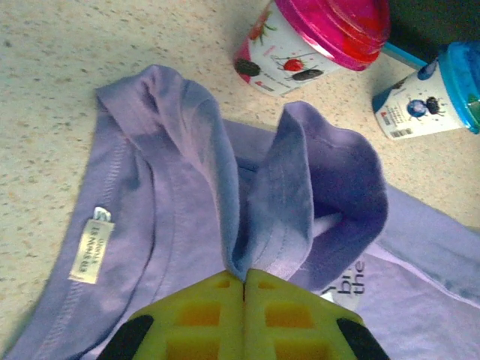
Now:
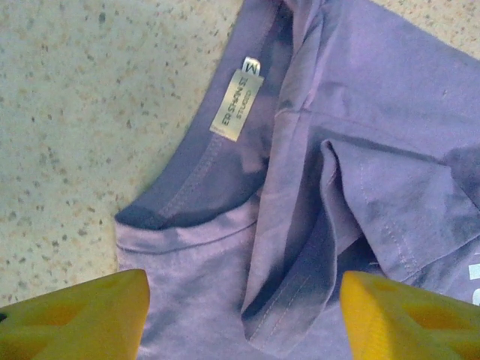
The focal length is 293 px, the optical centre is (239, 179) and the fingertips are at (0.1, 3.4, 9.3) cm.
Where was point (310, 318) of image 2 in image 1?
out of view
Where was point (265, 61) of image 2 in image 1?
[114, 207]
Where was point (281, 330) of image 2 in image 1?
out of view
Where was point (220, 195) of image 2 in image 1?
[84, 336]
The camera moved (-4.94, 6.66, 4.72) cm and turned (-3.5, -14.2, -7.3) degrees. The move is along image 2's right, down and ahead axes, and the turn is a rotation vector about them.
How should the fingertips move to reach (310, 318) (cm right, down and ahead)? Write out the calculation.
In image 1: out of view, so can't triangulate
Estimated depth ≈ 15.4 cm
Right of the camera = (x − centre x) × depth / focal length = (310 − 239) × 15.4 / 293 = 3.7 cm
Down from the camera = (y − centre y) × depth / focal length = (318 − 179) × 15.4 / 293 = 7.3 cm
Offset = (right, down, depth) − fingertips = (3.7, 7.3, 15.4) − (0.1, 3.4, 9.3) = (3.6, 3.9, 6.1) cm
Would the fingertips close on that exact spot? no
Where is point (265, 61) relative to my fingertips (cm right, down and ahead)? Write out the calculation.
In image 1: (114, 207)
Lens distortion: small
Without the rotation = (114, 207) rotated by (3.5, 14.2, 7.3) degrees = (192, 177)
Shift in y = 177 − 61 = 116 px
Pixels from centre = 177 − 179 = -2 px
Depth = (focal length × move down − pixels from centre × move ahead) / shift = (293 × 6.66 − (-2) × 4.72) / 116 = (1951.38 − (-9.44)) / 116 = 1960.82 / 116 = 16.9 cm
Right of the camera = (x − centre x) × depth / focal length = (265 − 239) × 16.9 / 293 = 1.5 cm
Down from the camera = (y − centre y) × depth / focal length = (61 − 179) × 16.9 / 293 = -6.8 cm
Offset = (right, down, depth) − fingertips = (1.5, -6.8, 16.9) − (0.1, 3.4, 9.3) = (1.4, -10.2, 7.6) cm
Would the fingertips close on that exact spot? no
